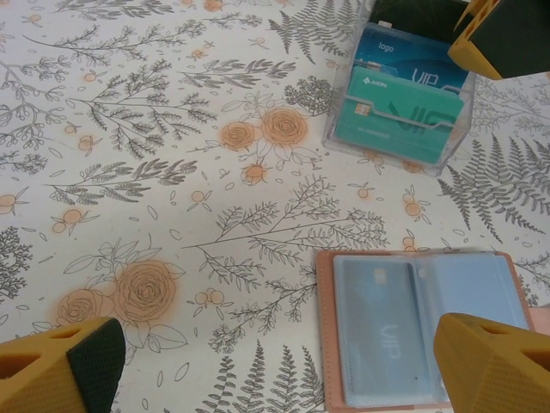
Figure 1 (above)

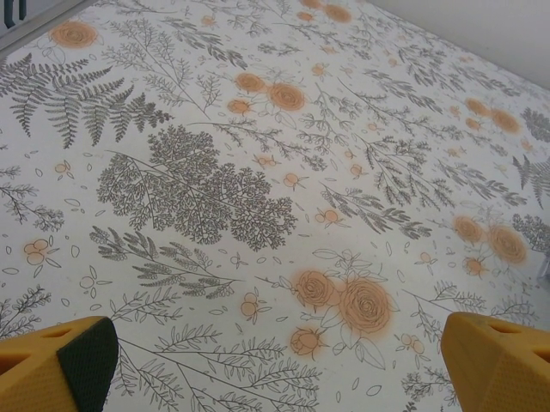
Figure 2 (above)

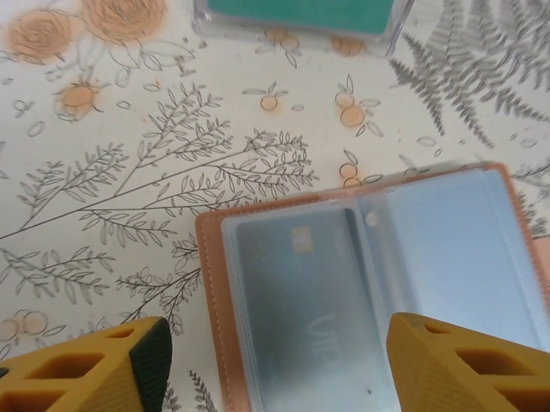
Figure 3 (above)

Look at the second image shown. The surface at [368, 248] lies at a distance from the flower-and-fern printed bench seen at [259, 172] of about 11 cm.
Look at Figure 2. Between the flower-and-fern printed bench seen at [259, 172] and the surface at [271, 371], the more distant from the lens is the flower-and-fern printed bench seen at [259, 172].
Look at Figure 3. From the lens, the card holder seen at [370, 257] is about 15 cm away.
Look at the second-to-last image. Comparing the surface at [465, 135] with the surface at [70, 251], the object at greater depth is the surface at [465, 135].
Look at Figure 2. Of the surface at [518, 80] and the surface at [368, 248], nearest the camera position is the surface at [368, 248].
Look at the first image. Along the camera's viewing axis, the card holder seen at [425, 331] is 23 cm out.
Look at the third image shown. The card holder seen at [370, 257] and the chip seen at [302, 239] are 3 cm apart.
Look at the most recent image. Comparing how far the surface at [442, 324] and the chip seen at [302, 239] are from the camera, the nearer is the surface at [442, 324].
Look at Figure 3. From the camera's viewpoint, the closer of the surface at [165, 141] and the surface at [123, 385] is the surface at [123, 385].
